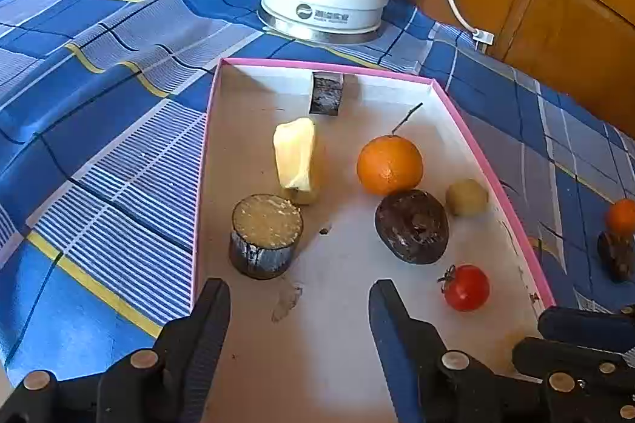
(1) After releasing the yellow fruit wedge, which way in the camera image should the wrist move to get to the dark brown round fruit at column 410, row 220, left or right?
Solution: Right
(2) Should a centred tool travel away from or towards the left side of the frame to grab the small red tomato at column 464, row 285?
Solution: Away from
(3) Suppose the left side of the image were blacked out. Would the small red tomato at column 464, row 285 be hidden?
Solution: No
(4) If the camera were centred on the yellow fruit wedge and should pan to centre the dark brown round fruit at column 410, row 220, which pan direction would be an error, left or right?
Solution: Left
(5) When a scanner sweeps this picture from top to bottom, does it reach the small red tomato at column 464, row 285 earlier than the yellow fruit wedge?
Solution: No
